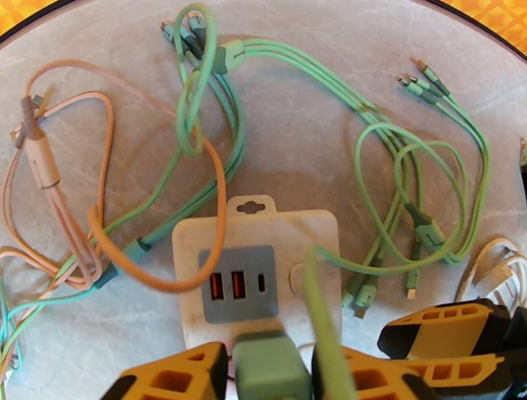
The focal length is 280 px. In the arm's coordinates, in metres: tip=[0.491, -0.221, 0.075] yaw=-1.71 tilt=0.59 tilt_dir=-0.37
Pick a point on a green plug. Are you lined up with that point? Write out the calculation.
Green plug: pixel (270, 372)
Where the gripper would land: (271, 347)
Gap right in the picture ≈ -0.003 m
Gap up in the picture ≈ -0.006 m
Picture right, in the arm's axes = (cos(yaw), sin(yaw)) = (cos(-1.71), sin(-1.71)) = (-0.139, -0.990)
Picture up, in the arm's axes = (-sin(yaw), cos(yaw)) = (0.990, -0.139)
Move = gap right · picture right + gap up · picture up = -0.003 · (-0.139, -0.990) + (-0.006) · (0.990, -0.139) = (-0.006, 0.004) m
Goal = tip + move = (0.491, -0.221) + (-0.006, 0.004) = (0.485, -0.217) m
Length of the move = √((-0.006)² + 0.004²) = 0.007 m
Lined up (within 0.02 m)? 0.007 < 0.02, so yes
